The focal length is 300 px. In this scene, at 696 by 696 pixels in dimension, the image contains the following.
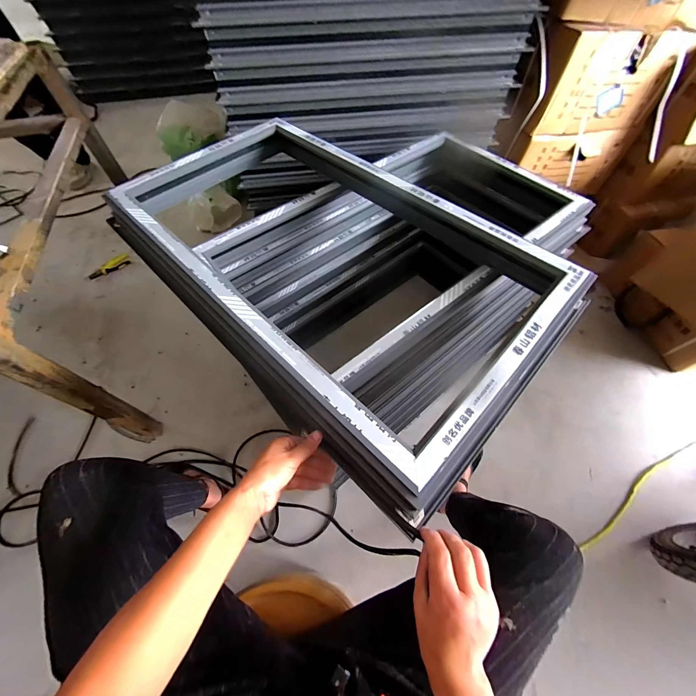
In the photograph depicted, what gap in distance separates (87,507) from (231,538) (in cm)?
26.2

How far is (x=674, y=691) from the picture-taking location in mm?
739

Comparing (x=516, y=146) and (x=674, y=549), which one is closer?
(x=674, y=549)

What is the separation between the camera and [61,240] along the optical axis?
1.502m

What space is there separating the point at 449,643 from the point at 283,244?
2.665ft

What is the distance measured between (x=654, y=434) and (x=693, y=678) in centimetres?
58.5

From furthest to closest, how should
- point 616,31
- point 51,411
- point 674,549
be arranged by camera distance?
1. point 51,411
2. point 616,31
3. point 674,549

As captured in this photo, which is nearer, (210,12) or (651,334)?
(210,12)

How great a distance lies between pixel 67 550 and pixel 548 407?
1248mm

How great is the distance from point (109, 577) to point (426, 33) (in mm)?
1396

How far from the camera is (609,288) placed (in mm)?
1258

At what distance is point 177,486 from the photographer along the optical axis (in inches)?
25.47

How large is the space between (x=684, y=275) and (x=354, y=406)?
1281 mm

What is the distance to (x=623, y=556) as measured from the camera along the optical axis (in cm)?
84.9

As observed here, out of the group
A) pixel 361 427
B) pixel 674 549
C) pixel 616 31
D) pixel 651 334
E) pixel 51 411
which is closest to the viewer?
pixel 361 427

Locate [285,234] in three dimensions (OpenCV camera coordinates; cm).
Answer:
(-16.4, -29.9, 79.7)

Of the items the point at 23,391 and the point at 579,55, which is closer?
the point at 579,55

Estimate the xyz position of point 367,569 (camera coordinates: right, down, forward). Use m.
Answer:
(0.053, 0.612, 0.834)

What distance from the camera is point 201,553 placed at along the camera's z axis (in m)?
0.323

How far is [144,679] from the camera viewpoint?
0.274 metres

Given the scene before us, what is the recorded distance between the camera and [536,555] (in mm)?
398

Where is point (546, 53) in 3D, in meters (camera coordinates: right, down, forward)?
(0.558, -0.827, 0.848)

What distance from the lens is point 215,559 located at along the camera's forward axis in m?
0.330
